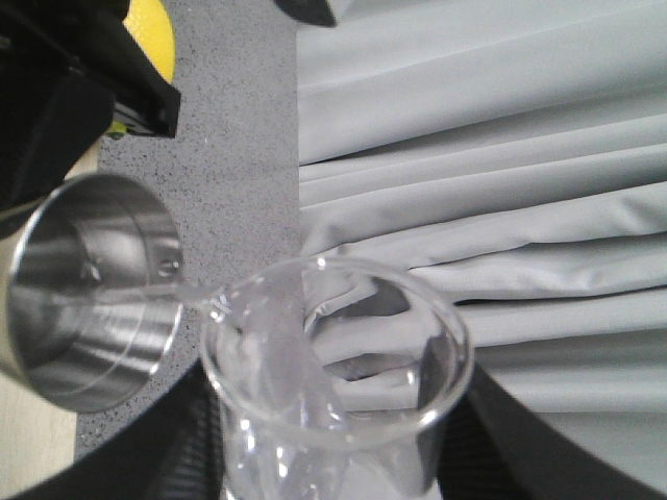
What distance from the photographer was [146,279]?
11.8 cm

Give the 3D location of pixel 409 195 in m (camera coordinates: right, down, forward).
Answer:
(0.080, -0.049, 0.565)

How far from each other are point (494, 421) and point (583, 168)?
1.596 feet

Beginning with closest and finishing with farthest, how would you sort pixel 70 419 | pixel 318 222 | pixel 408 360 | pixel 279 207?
pixel 408 360
pixel 70 419
pixel 279 207
pixel 318 222

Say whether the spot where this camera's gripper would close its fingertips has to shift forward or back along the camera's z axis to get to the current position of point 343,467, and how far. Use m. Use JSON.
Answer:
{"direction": "back", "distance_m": 0.023}

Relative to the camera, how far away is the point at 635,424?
489 mm

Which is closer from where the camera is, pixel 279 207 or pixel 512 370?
pixel 512 370

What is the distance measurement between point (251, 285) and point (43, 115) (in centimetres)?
6.8

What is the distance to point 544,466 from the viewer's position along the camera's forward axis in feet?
0.224

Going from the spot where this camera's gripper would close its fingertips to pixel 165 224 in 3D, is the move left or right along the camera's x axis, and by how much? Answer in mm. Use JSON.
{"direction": "left", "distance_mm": 40}

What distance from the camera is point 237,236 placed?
0.475 metres

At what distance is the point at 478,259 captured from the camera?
519mm

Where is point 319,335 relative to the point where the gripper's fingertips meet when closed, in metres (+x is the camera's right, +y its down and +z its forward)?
(-0.005, -0.007, 0.016)

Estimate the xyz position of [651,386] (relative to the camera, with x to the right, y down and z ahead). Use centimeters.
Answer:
(27.9, 13.1, 45.6)

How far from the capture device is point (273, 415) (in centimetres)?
11.8

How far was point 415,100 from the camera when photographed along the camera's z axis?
0.597 m

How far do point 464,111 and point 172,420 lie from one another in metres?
0.555

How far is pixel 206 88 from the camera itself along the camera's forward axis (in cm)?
45.4

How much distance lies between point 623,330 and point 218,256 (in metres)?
0.369

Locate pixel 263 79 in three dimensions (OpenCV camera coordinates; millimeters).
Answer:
(-82, -177, 567)

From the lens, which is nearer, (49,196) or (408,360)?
(49,196)

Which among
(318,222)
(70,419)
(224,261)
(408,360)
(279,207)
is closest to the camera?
(408,360)

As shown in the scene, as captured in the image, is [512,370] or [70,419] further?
[512,370]

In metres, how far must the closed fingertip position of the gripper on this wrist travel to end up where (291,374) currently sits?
0.011

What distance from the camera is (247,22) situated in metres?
0.546

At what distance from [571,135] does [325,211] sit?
274mm

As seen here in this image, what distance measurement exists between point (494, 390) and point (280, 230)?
484mm
